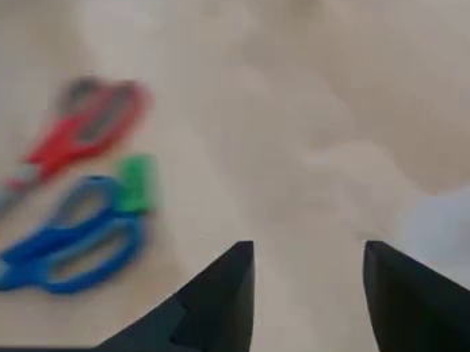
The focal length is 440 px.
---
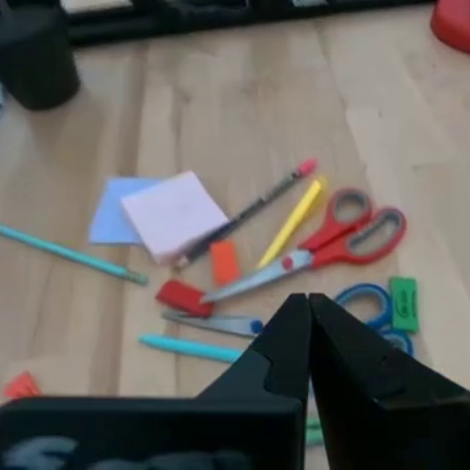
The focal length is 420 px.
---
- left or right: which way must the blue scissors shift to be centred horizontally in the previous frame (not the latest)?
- Right
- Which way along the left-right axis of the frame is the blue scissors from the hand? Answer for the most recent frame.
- Right
